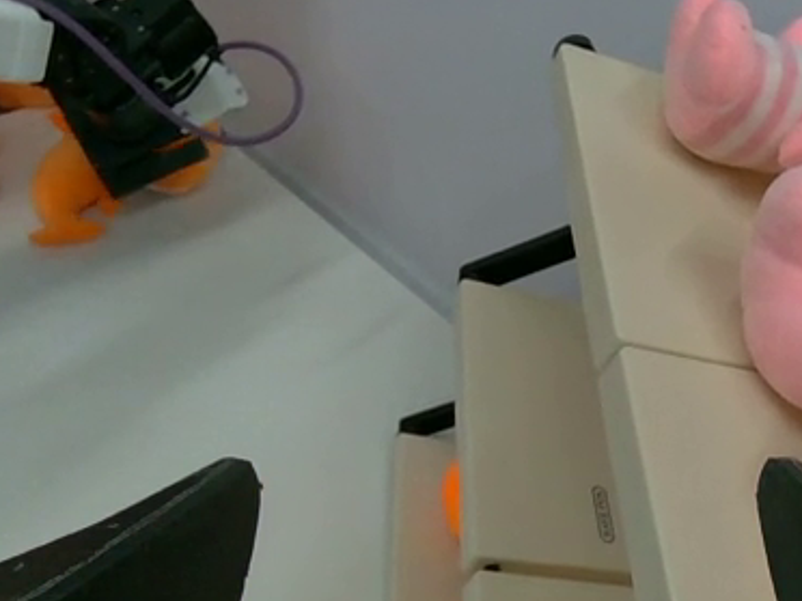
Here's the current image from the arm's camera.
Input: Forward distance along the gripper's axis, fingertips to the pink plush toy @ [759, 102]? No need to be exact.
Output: 0.27 m.
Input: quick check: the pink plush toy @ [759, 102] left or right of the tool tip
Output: Right.
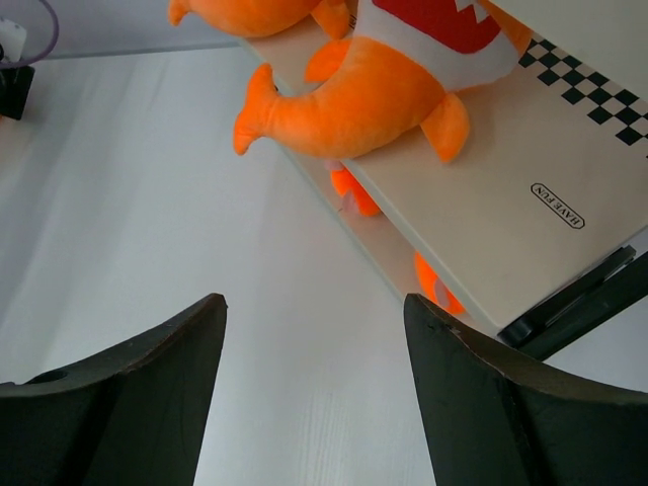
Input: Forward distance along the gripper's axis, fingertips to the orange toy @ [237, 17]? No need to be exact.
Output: 0.29 m.
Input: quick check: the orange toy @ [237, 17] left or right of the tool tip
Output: Left.
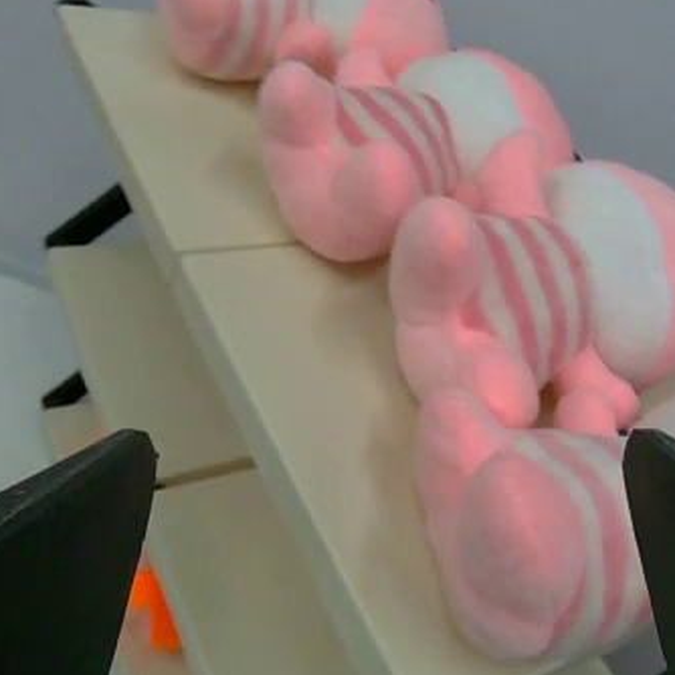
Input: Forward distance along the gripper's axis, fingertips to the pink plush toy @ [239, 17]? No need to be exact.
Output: 0.33 m.
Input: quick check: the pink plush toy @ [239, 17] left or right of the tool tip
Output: Left.
